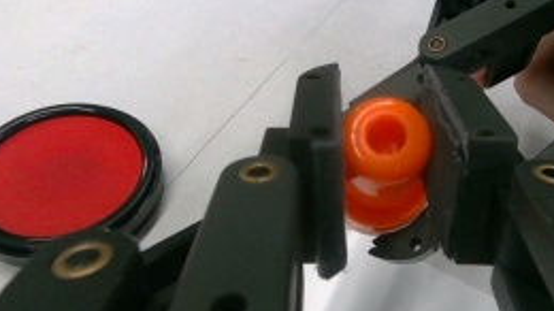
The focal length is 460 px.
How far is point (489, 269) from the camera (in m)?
0.19
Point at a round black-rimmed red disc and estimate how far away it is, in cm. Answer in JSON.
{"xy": [58, 177], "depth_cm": 16.9}
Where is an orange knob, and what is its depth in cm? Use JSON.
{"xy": [384, 126], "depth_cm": 10.1}
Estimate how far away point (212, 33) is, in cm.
25.1
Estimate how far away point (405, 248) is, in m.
0.10
